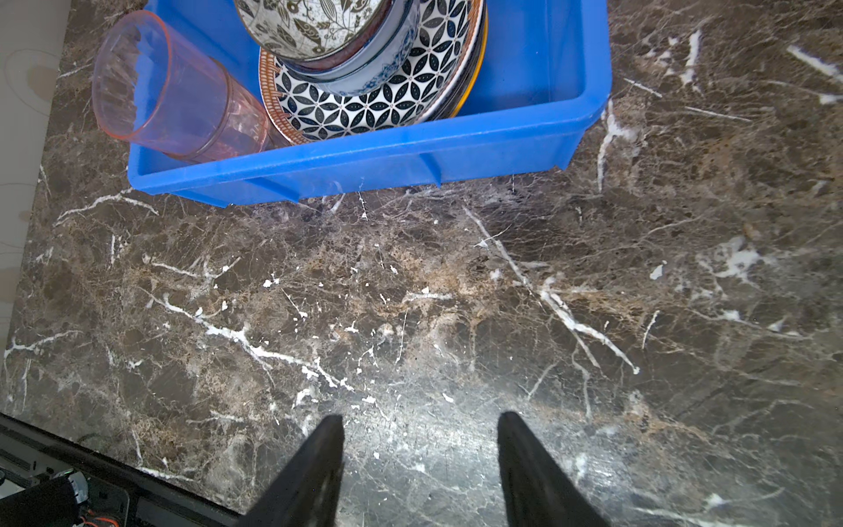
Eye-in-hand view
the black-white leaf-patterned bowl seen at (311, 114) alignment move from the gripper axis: left 10 centimetres / up 8 centimetres
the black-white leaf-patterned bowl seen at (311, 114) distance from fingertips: 27 centimetres
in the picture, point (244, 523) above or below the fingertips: below
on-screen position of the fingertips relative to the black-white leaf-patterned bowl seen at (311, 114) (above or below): below
